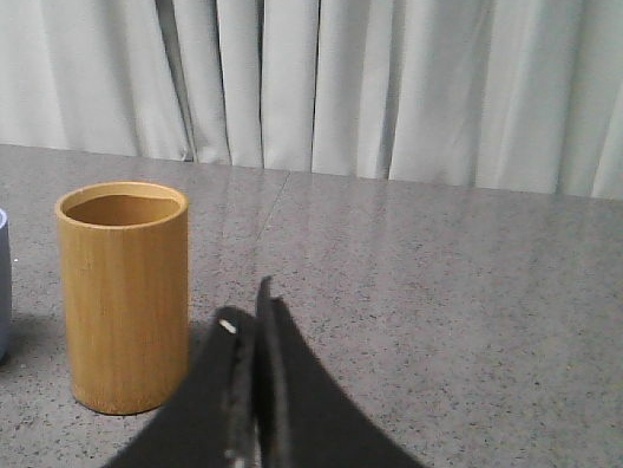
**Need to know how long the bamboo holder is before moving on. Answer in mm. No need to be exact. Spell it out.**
one hundred fifty-one millimetres

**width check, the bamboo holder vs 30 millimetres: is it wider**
yes

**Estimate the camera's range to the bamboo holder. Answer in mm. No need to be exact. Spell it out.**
three hundred thirty-two millimetres

